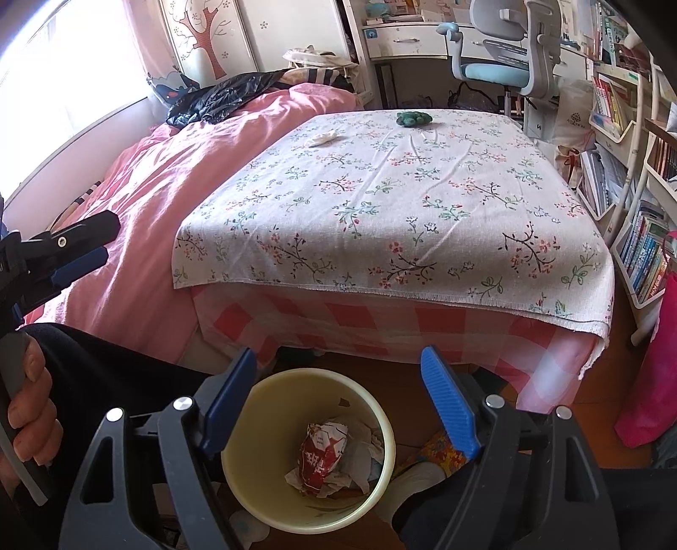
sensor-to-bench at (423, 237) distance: 7.8 inches
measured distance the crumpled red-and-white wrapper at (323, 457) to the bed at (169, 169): 22.2 inches
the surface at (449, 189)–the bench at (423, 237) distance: 3.2 inches
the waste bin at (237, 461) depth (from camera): 10.6 inches
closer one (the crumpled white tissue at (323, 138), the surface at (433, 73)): the crumpled white tissue at (323, 138)
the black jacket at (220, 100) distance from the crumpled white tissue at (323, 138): 31.5 inches
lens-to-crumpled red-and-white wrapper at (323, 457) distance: 13.5 inches
